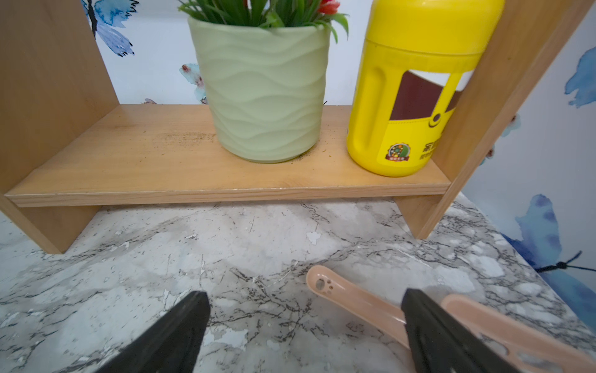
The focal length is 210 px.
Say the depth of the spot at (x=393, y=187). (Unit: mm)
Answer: Maybe 173 millimetres.
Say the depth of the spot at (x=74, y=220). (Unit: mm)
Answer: Maybe 199 millimetres.
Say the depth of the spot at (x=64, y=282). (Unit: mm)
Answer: Maybe 174 millimetres.
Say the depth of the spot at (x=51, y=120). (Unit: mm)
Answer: Maybe 177 millimetres.
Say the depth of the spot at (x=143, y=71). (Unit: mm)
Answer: Maybe 397 millimetres.
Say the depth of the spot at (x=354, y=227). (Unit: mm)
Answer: Maybe 228 millimetres.
